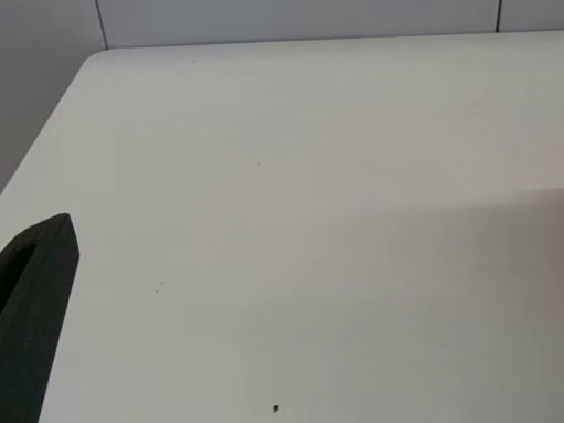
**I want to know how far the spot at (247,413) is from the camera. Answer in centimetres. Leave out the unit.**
35.9

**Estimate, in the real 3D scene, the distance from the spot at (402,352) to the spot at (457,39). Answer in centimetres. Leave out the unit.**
43.3

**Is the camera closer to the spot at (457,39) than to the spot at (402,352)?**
No.

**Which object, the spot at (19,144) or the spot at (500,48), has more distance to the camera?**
spot at (19,144)

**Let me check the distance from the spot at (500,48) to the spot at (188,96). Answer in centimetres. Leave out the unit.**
30.6

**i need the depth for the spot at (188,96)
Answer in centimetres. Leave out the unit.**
65.6

